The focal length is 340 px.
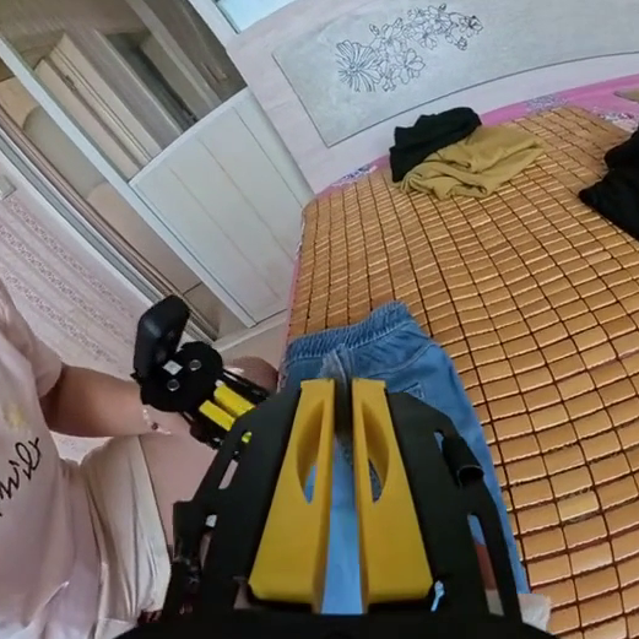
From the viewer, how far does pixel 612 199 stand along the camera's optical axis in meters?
0.371

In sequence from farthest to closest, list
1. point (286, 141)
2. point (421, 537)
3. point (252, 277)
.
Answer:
point (252, 277)
point (286, 141)
point (421, 537)

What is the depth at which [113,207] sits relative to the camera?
139.7 cm

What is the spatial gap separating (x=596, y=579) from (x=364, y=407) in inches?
10.64

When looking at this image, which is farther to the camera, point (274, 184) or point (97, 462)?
point (274, 184)

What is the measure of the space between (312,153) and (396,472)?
3.242ft

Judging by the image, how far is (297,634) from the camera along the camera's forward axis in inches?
1.51

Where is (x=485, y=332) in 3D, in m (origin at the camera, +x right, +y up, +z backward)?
(0.191, -0.011, -0.371)

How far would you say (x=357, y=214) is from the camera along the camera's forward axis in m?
0.748

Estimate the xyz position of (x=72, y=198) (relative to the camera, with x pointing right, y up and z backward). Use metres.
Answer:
(-1.051, 0.561, -1.245)

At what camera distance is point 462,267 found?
1.521ft

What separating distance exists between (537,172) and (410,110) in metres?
0.418

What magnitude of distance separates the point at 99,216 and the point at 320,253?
1244 mm

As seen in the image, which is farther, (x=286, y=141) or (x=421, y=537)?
(x=286, y=141)

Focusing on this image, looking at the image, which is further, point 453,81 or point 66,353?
point 66,353

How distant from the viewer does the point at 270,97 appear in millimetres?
831

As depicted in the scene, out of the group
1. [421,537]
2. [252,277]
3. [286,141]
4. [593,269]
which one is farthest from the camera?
[252,277]

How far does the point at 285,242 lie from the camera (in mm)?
1294

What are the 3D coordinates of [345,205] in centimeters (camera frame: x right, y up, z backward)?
(5.9, 27.5, -81.2)

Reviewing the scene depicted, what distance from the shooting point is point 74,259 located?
3.916 feet

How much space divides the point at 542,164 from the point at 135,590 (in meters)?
0.957

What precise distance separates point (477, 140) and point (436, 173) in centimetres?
12.4

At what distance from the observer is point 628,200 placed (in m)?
0.347
